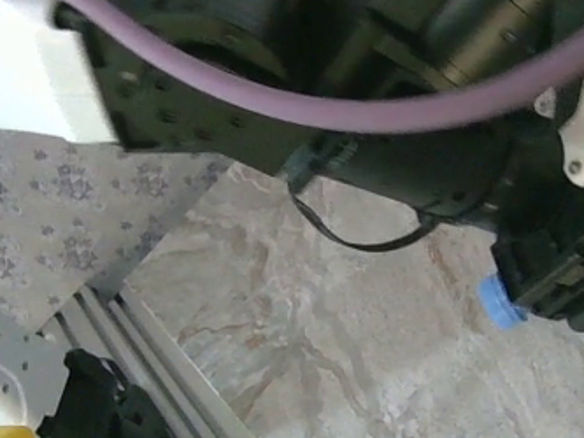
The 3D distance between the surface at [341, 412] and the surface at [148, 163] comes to 42.9cm.
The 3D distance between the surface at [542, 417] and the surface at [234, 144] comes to 28.7cm.
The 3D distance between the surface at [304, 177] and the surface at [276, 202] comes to 46.7cm.
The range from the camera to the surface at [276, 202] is 71.4cm.
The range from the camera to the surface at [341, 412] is 50.6cm.
